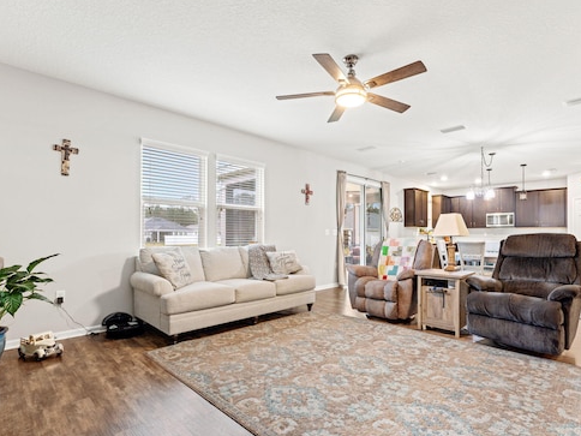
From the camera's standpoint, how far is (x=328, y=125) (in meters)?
4.82

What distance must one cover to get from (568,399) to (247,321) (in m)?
3.19

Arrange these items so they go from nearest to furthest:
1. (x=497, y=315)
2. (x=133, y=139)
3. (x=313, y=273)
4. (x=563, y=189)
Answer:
1. (x=497, y=315)
2. (x=133, y=139)
3. (x=313, y=273)
4. (x=563, y=189)

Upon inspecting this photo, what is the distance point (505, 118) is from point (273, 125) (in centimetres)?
311

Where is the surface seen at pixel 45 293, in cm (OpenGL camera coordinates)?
(-243, -76, -355)

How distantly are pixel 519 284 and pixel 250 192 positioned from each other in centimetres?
376

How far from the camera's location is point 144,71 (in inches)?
136

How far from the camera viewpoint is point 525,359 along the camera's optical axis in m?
2.66

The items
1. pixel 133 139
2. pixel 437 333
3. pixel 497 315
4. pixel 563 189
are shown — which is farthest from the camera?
pixel 563 189

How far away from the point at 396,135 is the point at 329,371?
3.85m

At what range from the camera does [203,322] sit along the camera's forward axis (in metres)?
3.56

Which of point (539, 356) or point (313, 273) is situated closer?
point (539, 356)

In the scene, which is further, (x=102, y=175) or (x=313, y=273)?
(x=313, y=273)

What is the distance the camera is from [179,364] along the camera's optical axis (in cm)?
282

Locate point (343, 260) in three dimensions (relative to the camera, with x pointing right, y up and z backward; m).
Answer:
(1.09, -0.85, -6.67)

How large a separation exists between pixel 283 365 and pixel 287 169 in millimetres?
3721

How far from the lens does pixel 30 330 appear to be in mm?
3458

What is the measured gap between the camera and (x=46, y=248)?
3587 millimetres

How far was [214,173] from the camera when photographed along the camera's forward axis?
4880mm

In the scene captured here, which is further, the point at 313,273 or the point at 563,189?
the point at 563,189

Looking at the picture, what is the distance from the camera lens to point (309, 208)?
6154 mm

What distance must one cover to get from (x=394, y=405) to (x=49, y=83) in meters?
4.31

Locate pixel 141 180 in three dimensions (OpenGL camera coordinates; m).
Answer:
(-1.77, 0.44, -4.25)
